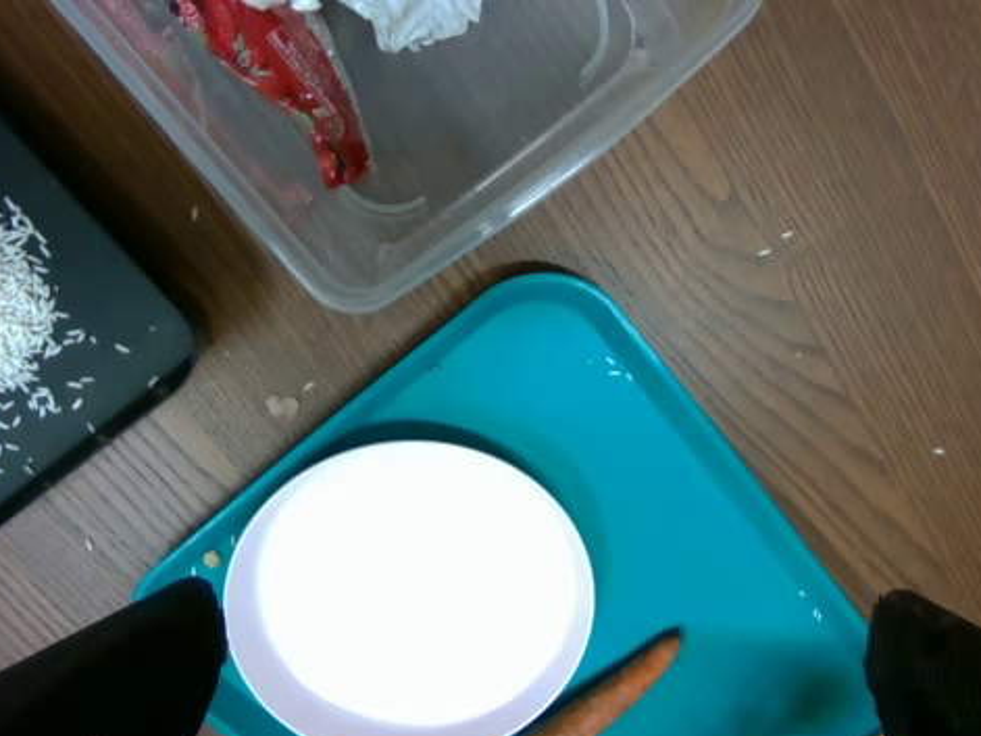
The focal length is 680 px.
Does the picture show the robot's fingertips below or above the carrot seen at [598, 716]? above
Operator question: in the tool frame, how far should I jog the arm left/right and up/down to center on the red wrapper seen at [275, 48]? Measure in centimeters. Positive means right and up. [-10.6, 7.2]
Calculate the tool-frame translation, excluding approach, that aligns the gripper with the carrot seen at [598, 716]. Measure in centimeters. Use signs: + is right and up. [2.9, -26.5]
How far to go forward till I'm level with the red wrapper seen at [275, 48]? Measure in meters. 0.220
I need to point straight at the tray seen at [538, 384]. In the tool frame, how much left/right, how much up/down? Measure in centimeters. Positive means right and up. [-0.5, -8.3]
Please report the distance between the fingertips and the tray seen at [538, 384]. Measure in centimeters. 25.3
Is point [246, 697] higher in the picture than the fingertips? no
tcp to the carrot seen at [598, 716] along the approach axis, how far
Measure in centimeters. 18.6
